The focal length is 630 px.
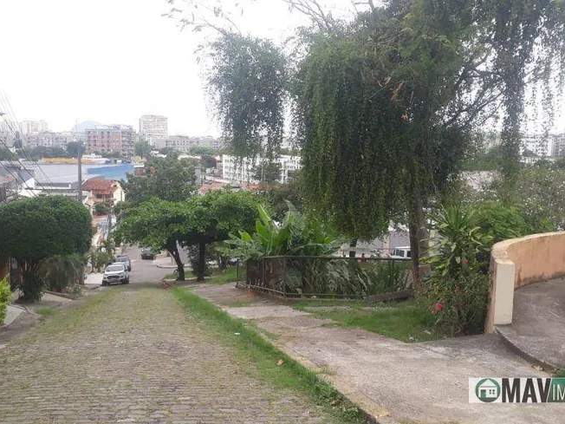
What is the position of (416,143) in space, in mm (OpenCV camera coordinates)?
(2500, -1280, 11832)

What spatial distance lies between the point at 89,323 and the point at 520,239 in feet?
28.6

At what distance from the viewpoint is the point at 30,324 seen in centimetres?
1483

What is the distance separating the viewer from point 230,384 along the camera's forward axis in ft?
23.1

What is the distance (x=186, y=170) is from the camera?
148 ft

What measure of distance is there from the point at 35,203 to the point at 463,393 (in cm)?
1999

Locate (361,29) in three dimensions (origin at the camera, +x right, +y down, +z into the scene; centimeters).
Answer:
(151, -346, 1201)

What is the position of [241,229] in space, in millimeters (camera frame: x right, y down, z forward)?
(-1863, 782, 28347)

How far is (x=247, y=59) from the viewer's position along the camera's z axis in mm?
13460

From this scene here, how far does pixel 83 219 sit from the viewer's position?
78.5ft

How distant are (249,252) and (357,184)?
6023 mm

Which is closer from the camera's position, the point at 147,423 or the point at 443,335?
the point at 147,423

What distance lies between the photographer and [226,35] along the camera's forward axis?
1346 centimetres

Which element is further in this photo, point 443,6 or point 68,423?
point 443,6

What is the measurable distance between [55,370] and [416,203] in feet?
25.6

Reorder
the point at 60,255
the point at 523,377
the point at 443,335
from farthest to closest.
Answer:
1. the point at 60,255
2. the point at 443,335
3. the point at 523,377

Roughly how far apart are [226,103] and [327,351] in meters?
7.25

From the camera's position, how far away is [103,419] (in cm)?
578

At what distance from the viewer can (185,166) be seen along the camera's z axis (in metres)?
46.3

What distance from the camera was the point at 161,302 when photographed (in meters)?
18.6

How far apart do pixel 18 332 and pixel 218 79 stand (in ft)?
22.7

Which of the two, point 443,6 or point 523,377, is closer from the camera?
point 523,377

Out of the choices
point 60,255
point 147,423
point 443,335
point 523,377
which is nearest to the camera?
point 147,423
